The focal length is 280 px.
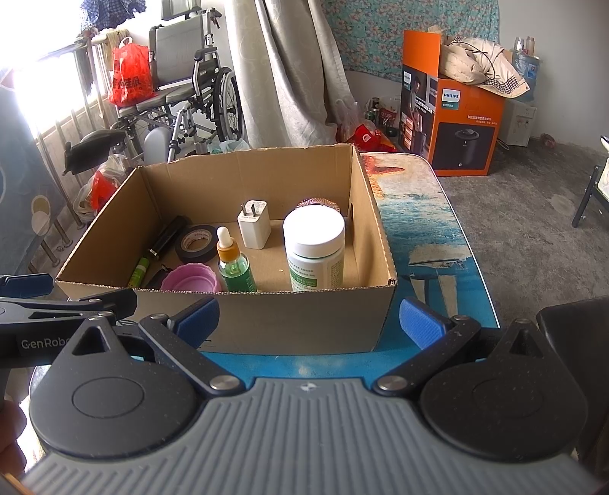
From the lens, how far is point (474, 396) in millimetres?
46

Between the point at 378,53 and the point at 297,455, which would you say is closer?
the point at 297,455

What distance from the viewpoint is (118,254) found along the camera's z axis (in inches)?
11.93

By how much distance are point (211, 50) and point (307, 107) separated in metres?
0.62

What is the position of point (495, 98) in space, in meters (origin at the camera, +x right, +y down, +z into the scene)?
(0.901, -0.654, 1.049)

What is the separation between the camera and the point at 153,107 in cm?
112.1

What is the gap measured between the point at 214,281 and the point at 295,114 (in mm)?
1085

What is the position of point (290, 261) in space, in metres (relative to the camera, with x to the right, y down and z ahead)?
(-0.017, 0.025, 0.252)

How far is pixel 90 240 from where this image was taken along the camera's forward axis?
24.9cm

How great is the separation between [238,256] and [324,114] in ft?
4.10

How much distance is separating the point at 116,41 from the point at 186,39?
62.8 cm

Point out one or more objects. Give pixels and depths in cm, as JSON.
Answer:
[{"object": "desk", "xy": [419, 244], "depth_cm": 37.0}]

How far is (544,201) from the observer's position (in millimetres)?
1181

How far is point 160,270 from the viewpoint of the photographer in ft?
1.10

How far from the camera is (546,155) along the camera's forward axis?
1613 mm

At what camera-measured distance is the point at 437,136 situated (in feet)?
3.99

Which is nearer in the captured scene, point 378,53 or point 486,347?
point 486,347

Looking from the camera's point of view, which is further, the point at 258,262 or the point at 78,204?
the point at 78,204
